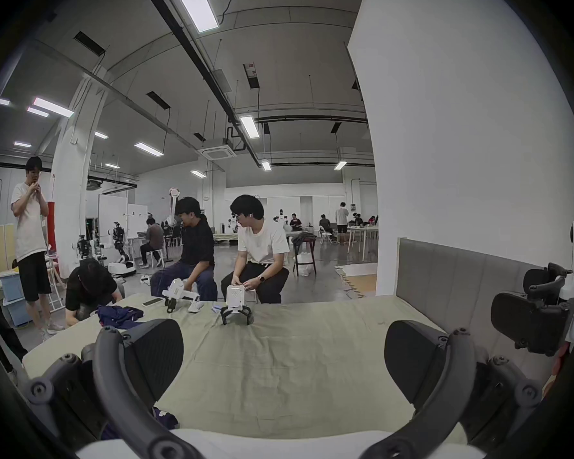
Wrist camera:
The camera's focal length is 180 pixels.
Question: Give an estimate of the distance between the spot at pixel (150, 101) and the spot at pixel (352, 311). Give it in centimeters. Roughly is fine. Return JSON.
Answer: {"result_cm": 753}

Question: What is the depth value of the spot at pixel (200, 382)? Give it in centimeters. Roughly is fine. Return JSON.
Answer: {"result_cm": 41}

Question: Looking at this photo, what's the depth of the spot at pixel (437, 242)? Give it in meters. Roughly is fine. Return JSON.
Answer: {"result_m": 0.75}

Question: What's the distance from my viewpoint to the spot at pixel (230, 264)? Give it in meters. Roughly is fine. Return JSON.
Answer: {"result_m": 4.46}

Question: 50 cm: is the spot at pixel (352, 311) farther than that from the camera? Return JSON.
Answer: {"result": true}

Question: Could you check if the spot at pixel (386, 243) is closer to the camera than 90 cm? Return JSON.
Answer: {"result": false}

